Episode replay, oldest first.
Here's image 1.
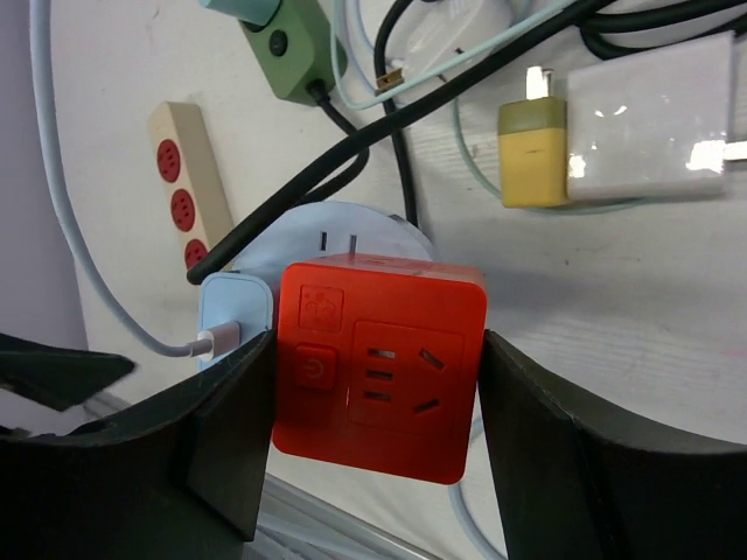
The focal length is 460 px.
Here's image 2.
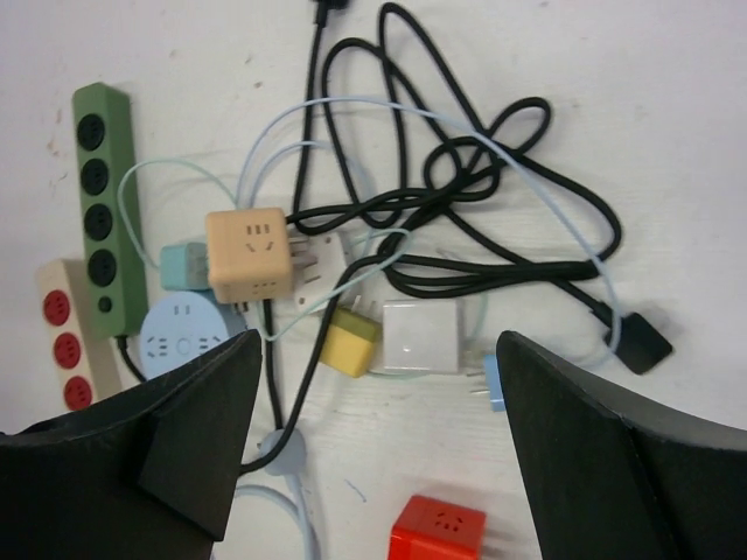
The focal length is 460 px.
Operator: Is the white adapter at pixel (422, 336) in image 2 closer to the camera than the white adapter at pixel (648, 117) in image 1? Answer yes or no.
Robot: no
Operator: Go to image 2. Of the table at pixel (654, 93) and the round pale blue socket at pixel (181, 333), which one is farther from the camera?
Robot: the round pale blue socket
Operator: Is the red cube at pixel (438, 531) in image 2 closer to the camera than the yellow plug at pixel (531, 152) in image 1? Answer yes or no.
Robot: no
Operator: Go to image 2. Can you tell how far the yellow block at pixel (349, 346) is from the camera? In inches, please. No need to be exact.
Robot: 14 inches
